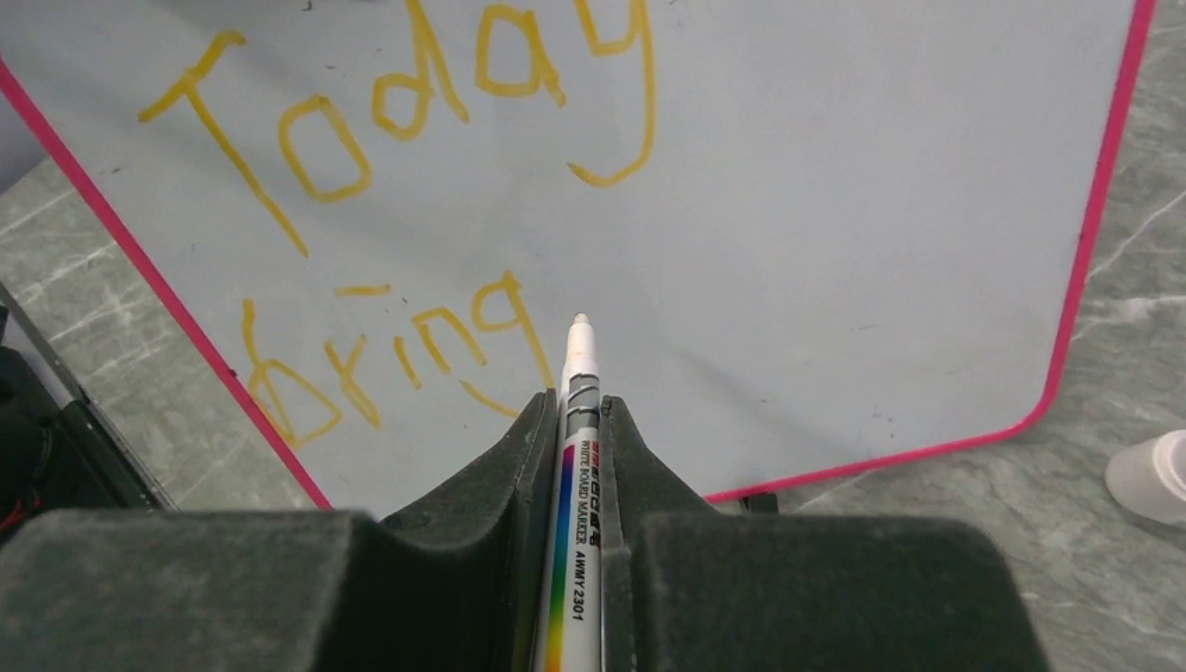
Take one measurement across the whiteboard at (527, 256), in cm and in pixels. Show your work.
Real size ≈ 35.8 cm
Endpoints: (129, 256), (1087, 256)
Size in pixels = 1087 - 129 = 958 px
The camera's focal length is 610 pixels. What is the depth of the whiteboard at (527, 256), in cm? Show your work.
Distance from the camera = focal length · real size / size in pixels = 610 · 35.8 / 958 = 22.8 cm
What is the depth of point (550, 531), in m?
0.107
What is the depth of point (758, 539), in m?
0.033
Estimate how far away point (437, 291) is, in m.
0.234
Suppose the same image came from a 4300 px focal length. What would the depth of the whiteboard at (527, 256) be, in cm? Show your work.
Distance from the camera = focal length · real size / size in pixels = 4300 · 35.8 / 958 = 160.7 cm
